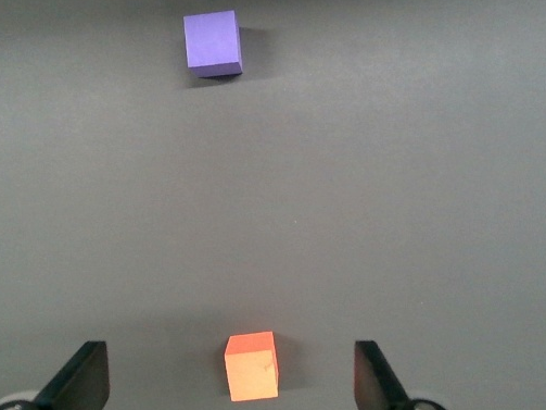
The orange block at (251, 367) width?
64 millimetres.

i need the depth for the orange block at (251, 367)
521 millimetres.

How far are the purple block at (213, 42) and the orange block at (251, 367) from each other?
394 millimetres.

